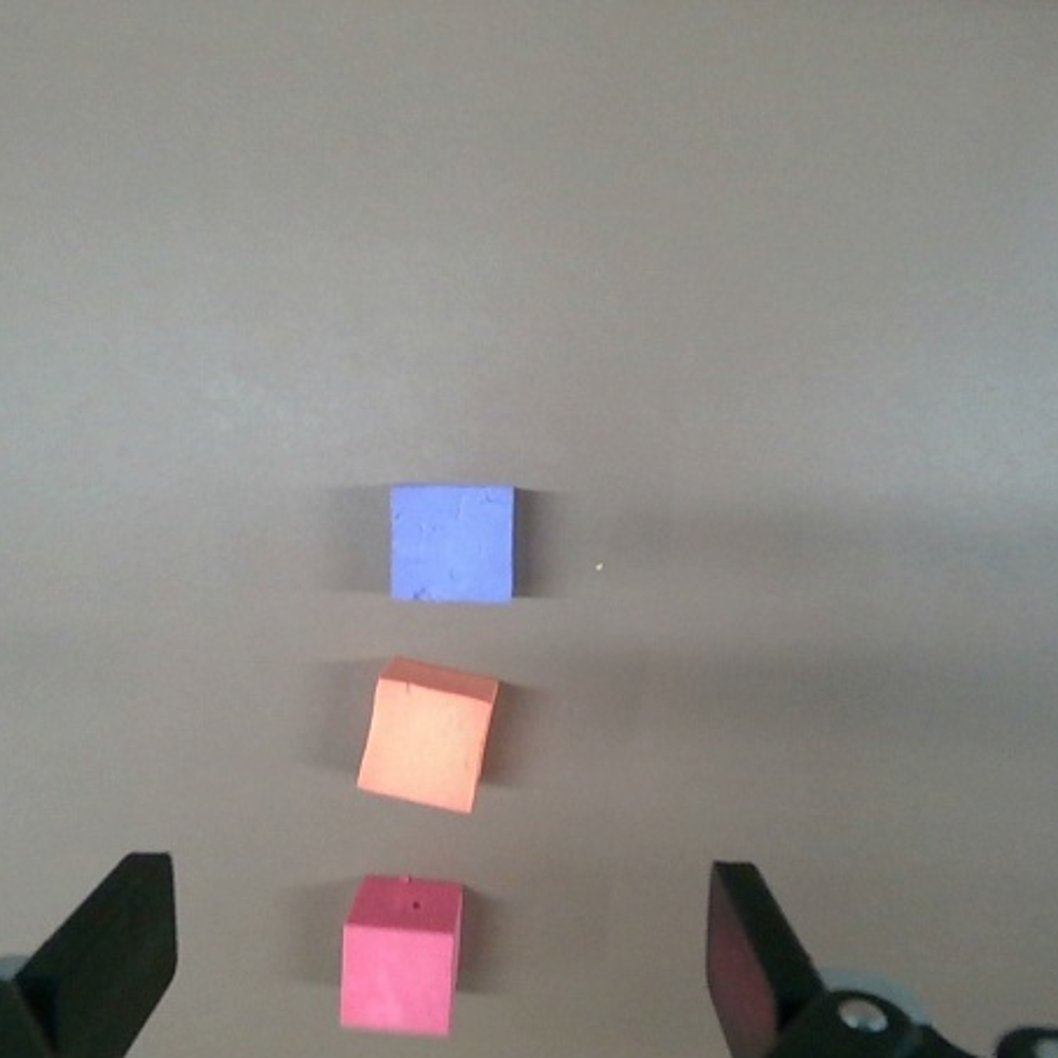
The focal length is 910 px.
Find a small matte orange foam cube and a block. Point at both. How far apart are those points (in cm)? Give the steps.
Small matte orange foam cube: at (433, 711), depth ≈ 47.0 cm
Block: at (402, 935), depth ≈ 48.3 cm
Offset in the image plane ≈ 12.3 cm
Depth offset = 48.3 − 47.0 = 1.3 cm
Distance = √(offset in the image plane² + depth offset²) = √(12.3² + 1.3²) = 12.4 cm
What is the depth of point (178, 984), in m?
0.551
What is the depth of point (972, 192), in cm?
48.4
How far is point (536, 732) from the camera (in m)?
0.527
